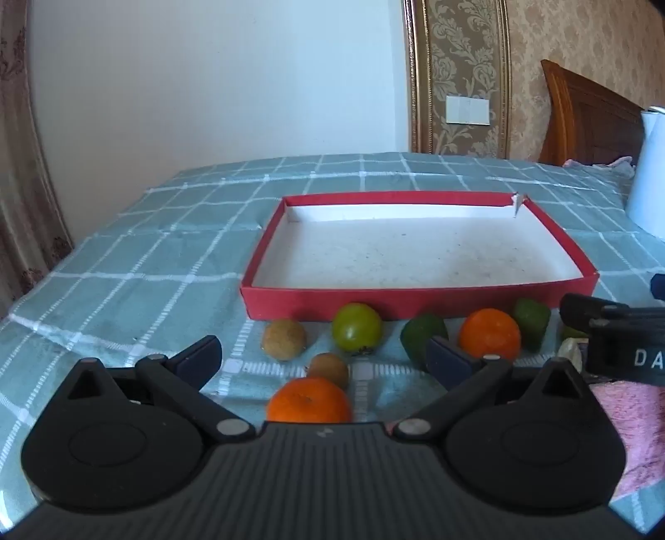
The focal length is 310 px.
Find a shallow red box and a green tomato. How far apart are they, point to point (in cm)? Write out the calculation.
Shallow red box: at (316, 303), depth ≈ 22.0 cm
Green tomato: at (356, 328), depth ≈ 19.7 cm
Difference in the image plane ≈ 3.0 cm
Depth difference = 22.0 − 19.7 = 2.3 cm
Distance = √(difference in the image plane² + depth difference²) = √(3.0² + 2.3²) = 3.8 cm
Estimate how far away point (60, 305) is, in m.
0.264
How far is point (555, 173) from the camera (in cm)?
57.6
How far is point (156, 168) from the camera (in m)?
0.842
